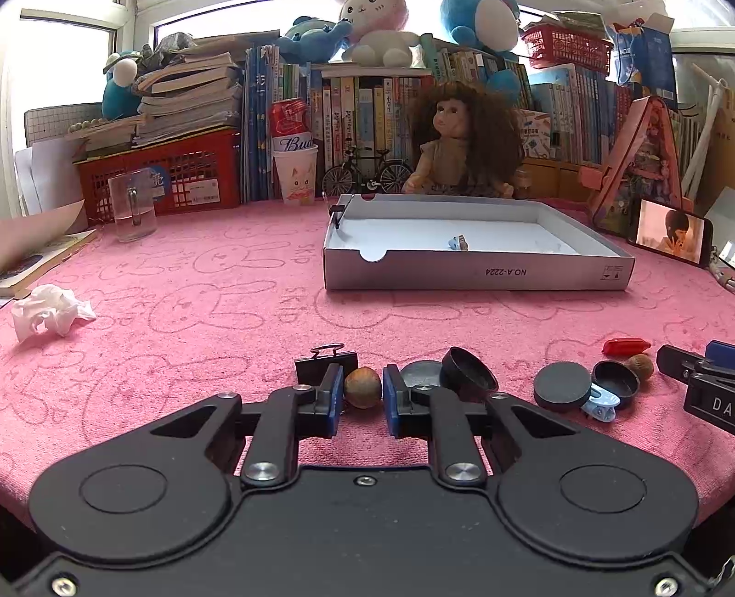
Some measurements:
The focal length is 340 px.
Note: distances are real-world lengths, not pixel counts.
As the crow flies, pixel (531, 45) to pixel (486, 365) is 79 cm.
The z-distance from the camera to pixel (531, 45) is 58 cm.
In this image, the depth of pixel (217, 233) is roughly 43 cm.
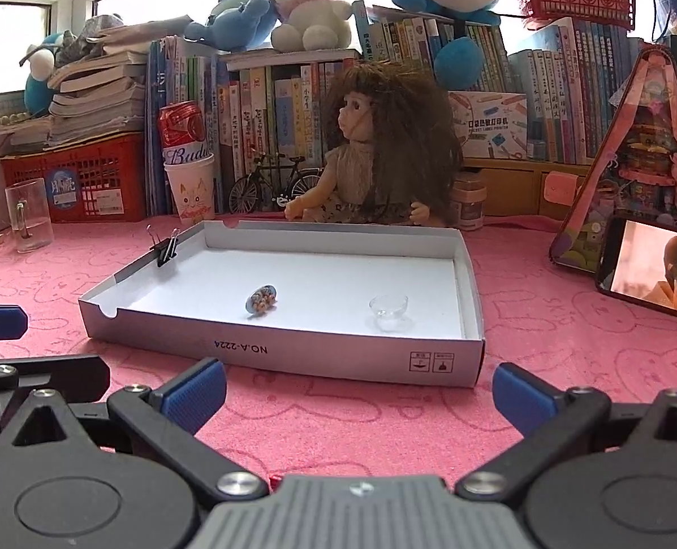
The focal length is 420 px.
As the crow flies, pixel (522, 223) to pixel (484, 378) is 37 cm.
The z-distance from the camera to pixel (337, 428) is 22 cm.
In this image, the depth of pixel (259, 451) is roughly 21 cm.
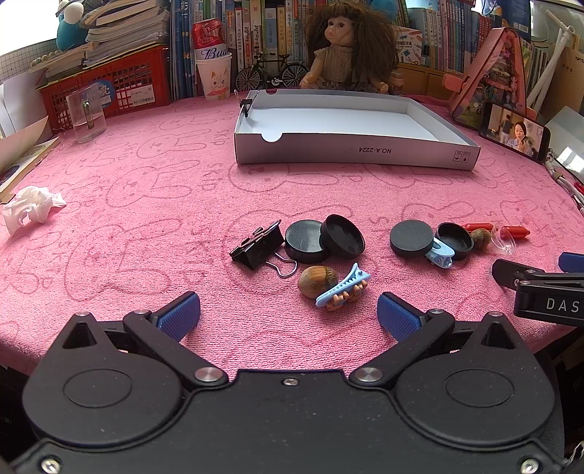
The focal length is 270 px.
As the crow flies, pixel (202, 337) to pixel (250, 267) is 6 cm.
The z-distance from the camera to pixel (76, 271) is 17 cm.
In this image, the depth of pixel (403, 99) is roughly 45 cm.
